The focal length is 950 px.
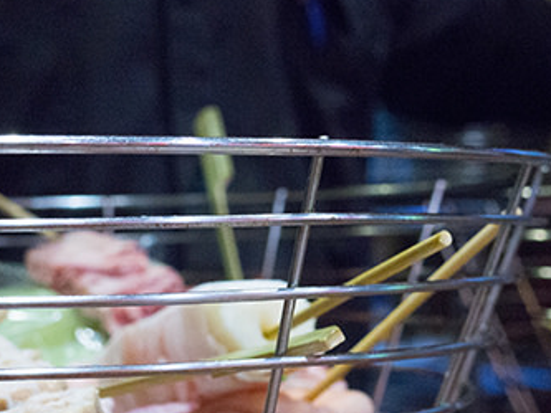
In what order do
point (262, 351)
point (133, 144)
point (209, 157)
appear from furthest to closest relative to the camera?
point (209, 157), point (262, 351), point (133, 144)

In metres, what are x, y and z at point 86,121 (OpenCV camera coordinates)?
(-0.16, -0.07, 0.81)

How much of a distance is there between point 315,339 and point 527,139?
182cm

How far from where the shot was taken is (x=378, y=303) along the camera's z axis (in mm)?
1148

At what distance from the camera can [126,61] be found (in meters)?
0.84

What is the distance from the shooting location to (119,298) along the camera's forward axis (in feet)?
0.82

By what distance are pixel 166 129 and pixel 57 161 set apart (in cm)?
11

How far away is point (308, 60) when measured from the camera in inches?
38.8

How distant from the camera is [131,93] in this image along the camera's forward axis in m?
0.84

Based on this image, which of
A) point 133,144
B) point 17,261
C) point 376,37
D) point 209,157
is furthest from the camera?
point 376,37

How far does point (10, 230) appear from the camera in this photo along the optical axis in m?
0.25

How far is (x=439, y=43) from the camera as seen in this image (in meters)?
1.21

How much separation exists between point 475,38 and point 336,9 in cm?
27

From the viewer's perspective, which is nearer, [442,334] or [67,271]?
[67,271]

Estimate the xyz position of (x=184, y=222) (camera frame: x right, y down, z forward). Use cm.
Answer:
(-2, 0, 25)

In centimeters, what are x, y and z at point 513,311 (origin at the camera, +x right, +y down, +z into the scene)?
(36, 16, 147)

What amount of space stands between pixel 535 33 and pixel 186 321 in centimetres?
99

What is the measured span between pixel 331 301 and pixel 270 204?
0.42 m

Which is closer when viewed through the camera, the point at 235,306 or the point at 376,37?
the point at 235,306

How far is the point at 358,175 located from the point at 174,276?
2.24 feet

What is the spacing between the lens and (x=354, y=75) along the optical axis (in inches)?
40.8

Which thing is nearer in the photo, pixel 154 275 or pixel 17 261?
pixel 154 275

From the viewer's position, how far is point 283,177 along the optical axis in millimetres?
930
